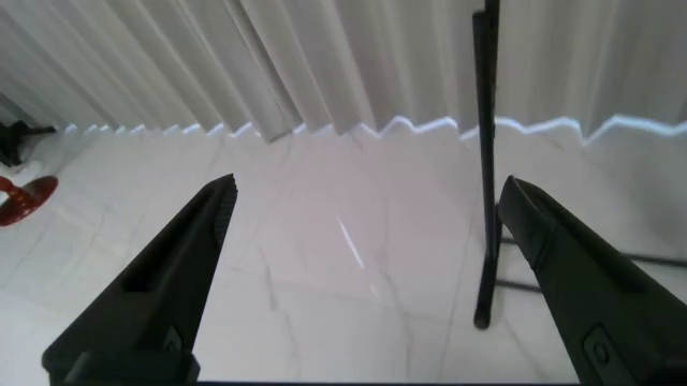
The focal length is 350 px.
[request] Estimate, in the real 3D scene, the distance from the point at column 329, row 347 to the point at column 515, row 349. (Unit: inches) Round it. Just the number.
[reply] 20
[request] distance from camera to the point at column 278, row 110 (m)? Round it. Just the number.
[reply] 1.70
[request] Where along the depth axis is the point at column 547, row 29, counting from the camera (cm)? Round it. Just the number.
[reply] 105
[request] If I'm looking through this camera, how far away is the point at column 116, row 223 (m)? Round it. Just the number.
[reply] 1.77
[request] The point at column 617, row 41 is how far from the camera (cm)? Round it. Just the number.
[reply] 99
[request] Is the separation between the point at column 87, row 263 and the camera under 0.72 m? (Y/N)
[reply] N.
